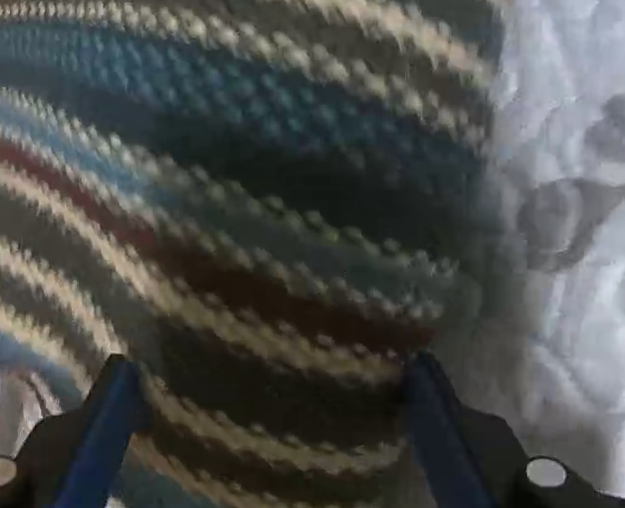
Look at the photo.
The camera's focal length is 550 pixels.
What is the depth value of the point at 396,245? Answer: 10.3 cm
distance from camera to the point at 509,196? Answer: 14.3 cm
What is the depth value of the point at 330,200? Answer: 9.9 cm
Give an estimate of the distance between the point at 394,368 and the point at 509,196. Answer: 6.2 cm
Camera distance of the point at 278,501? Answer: 11.2 cm
